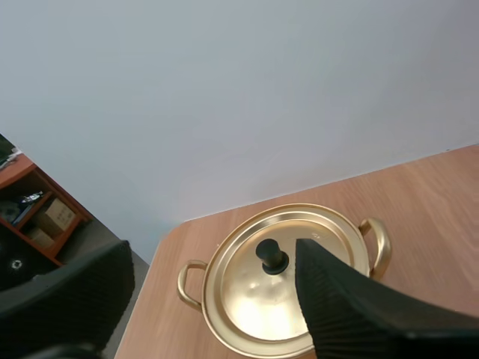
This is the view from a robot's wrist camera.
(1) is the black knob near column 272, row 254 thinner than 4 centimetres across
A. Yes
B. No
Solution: A.
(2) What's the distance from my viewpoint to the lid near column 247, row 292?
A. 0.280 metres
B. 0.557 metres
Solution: A.
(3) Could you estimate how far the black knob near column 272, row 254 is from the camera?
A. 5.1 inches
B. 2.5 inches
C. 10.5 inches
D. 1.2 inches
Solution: C.
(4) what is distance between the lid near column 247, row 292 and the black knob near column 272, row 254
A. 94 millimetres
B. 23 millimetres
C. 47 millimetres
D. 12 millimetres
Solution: C.
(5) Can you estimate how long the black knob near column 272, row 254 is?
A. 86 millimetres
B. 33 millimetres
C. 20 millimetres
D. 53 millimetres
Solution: B.
